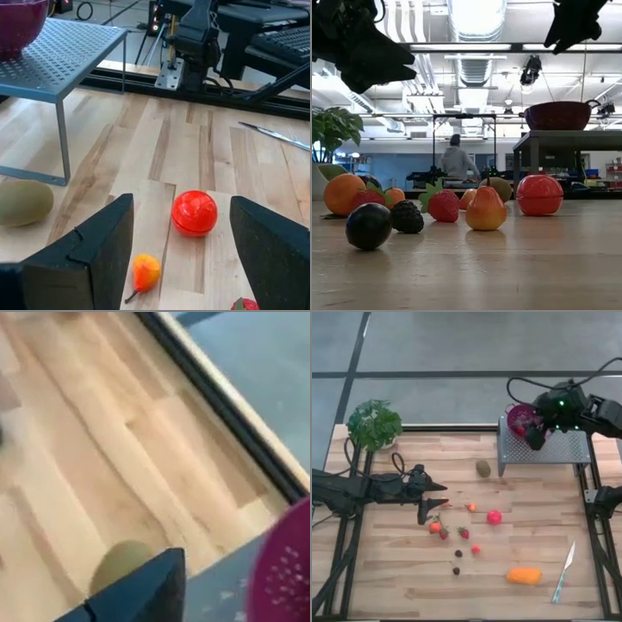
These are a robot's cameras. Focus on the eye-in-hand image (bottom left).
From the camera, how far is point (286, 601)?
About 23.7 cm
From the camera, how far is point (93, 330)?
About 61.1 cm
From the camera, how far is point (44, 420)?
About 53.9 cm
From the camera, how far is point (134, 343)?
About 59.4 cm
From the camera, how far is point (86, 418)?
About 53.7 cm
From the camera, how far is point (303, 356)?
About 169.8 cm
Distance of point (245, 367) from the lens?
About 168.3 cm
